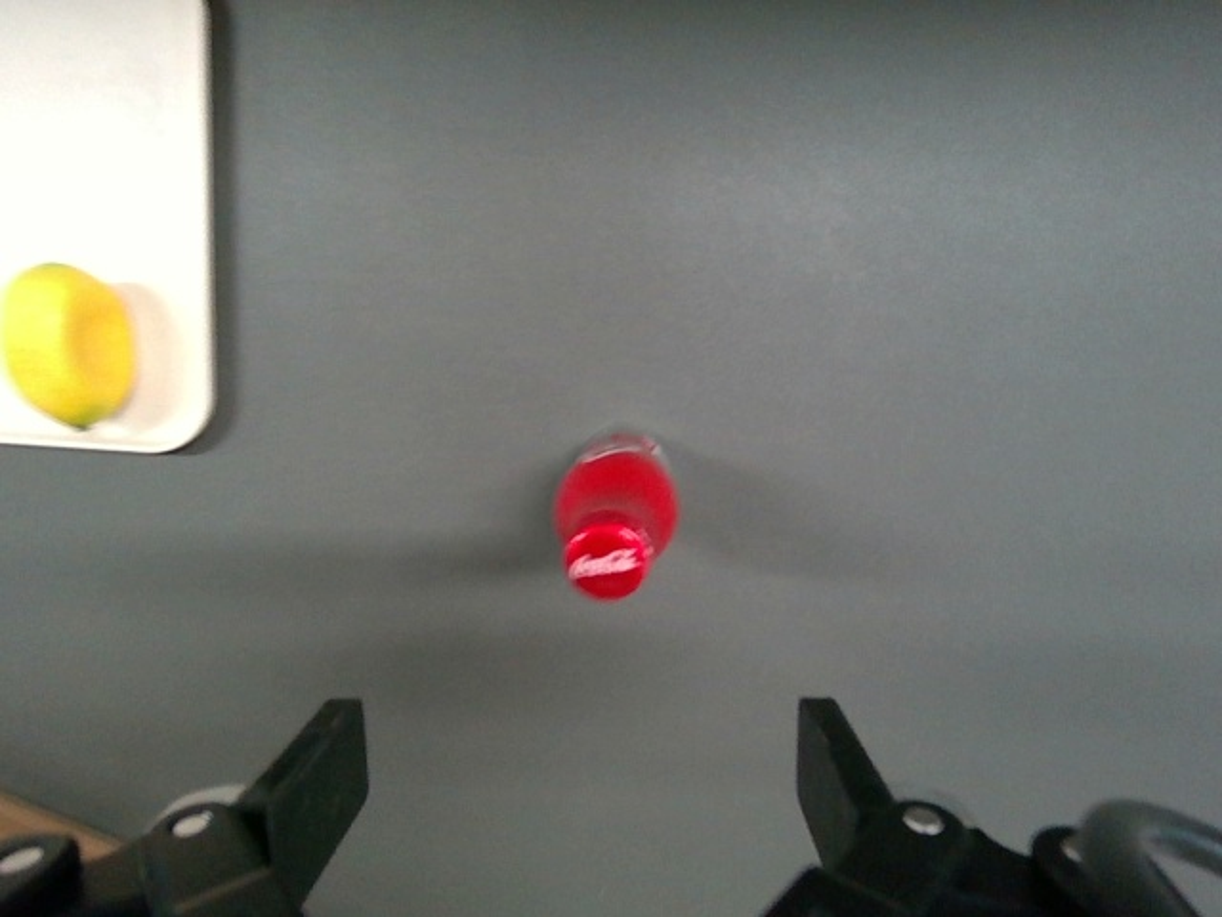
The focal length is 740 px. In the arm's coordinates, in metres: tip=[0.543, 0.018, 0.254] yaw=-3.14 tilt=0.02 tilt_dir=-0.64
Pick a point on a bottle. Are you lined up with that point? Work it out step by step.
Bottle: pixel (617, 501)
Where the gripper would land: (599, 577)
Gap right in the image ~ 0.006 m
Gap up in the image ~ 0.021 m
Image right, in the arm's axes = (cos(yaw), sin(yaw)) = (cos(-3.14), sin(-3.14)) = (-1.000, -0.002)
Image up, in the arm's axes = (-sin(yaw), cos(yaw)) = (0.002, -1.000)
Move = gap right * image right + gap up * image up = 0.006 * (-1.000, -0.002) + 0.021 * (0.002, -1.000) = (-0.006, -0.021) m
Goal = tip + move = (0.543, 0.018) + (-0.006, -0.021) = (0.537, -0.003) m
Length of the move = sqrt((-0.006)**2 + (-0.021)**2) = 0.022 m
Lined up (within 0.02 m)? 0.022 >= 0.02, so no
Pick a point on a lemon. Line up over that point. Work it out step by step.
Lemon: pixel (65, 325)
Where the gripper would land: (599, 577)
Gap right in the image ~ -0.269 m
Gap up in the image ~ 0.100 m
Image right, in the arm's axes = (cos(yaw), sin(yaw)) = (cos(-3.14), sin(-3.14)) = (-1.000, -0.002)
Image up, in the arm's axes = (-sin(yaw), cos(yaw)) = (0.002, -1.000)
Move = gap right * image right + gap up * image up = -0.269 * (-1.000, -0.002) + 0.100 * (0.002, -1.000) = (0.269, -0.099) m
Goal = tip + move = (0.543, 0.018) + (0.269, -0.099) = (0.812, -0.081) m
Length of the move = sqrt(0.269**2 + (-0.099)**2) = 0.287 m
Lined up before moving (within 0.02 m)? 0.287 >= 0.02, so no
